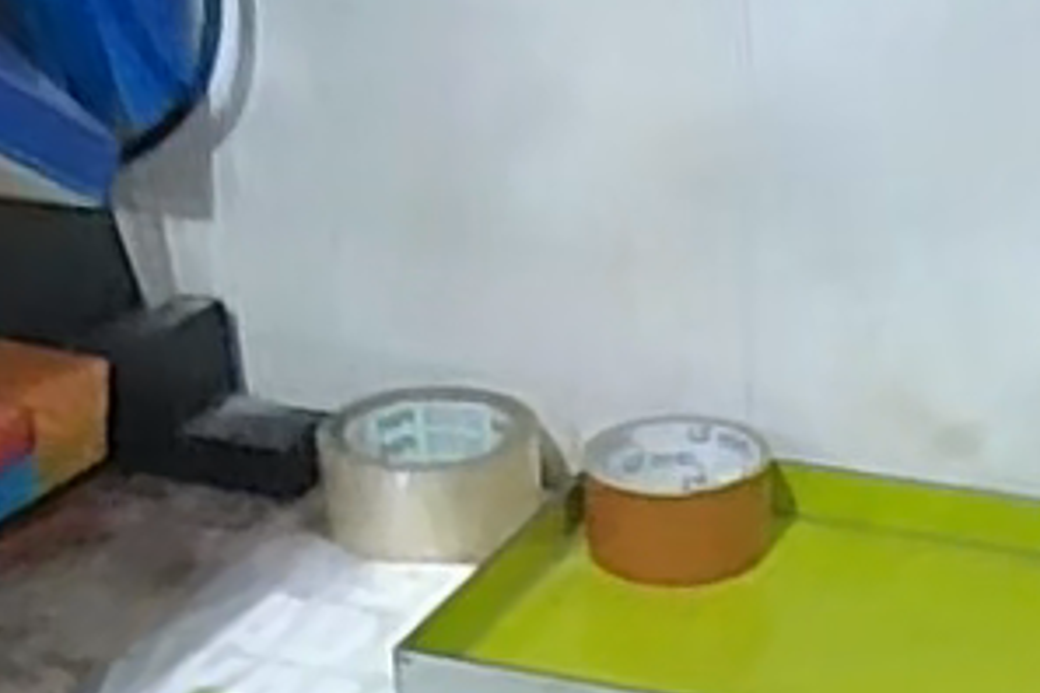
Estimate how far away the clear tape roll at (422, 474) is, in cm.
95.3
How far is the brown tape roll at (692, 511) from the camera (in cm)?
92.9
